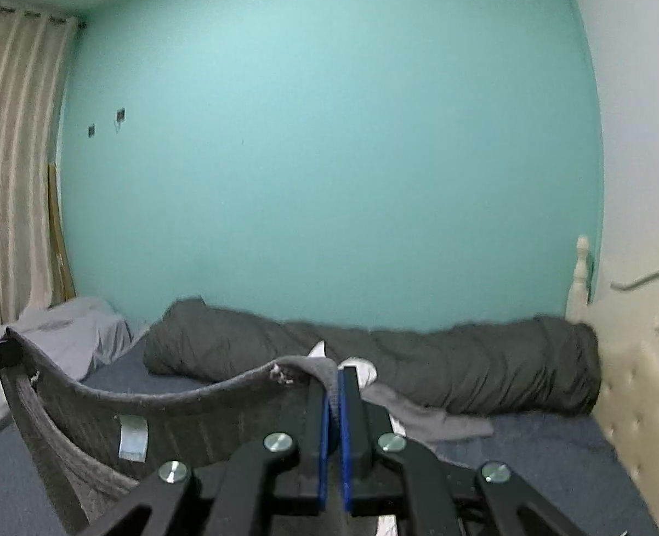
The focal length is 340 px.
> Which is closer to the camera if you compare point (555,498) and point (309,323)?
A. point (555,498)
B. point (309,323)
A. point (555,498)
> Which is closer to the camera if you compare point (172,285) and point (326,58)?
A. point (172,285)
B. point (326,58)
B. point (326,58)
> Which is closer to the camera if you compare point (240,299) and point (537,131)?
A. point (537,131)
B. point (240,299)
A. point (537,131)
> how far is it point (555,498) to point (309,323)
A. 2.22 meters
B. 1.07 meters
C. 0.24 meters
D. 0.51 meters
B. 1.07 meters
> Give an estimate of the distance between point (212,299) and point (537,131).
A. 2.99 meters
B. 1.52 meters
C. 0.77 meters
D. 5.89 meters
B. 1.52 meters
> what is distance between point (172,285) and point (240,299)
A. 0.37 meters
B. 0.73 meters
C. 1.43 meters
A. 0.37 meters
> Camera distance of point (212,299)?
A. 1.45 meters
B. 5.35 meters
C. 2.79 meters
A. 1.45 meters
